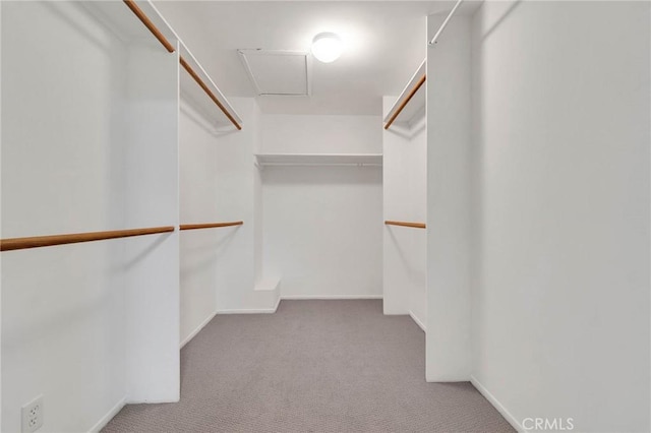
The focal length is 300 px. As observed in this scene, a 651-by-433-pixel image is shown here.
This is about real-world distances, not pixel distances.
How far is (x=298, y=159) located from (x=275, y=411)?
2.47 m

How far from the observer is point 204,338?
2.48 metres

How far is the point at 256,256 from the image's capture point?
10.8 ft

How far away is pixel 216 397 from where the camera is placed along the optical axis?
164cm

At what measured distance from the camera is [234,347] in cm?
231

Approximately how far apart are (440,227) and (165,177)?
1582 mm

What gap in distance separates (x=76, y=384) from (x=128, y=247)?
63 cm

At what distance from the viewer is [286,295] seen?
368cm

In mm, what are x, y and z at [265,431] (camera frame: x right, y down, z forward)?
(-275, 995, 1380)

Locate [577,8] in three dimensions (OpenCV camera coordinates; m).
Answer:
(0.88, -0.73, 1.04)

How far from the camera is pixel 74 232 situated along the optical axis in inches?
49.6

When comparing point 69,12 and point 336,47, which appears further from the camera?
point 336,47

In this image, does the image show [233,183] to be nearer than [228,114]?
No

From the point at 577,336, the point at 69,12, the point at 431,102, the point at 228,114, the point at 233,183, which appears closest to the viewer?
the point at 577,336

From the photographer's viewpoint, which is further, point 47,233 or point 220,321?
point 220,321

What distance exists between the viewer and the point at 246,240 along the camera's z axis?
3.16 m

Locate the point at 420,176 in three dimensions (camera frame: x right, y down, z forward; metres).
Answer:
(0.89, -0.38, 2.80)

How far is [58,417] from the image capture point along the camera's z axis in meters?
1.18

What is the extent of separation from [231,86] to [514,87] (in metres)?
2.39

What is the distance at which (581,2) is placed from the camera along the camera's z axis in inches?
40.4

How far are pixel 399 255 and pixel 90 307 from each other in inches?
98.4

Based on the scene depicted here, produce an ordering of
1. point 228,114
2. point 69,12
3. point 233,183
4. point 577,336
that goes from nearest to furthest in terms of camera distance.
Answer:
point 577,336 < point 69,12 < point 228,114 < point 233,183

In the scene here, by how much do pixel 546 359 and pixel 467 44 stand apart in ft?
5.66
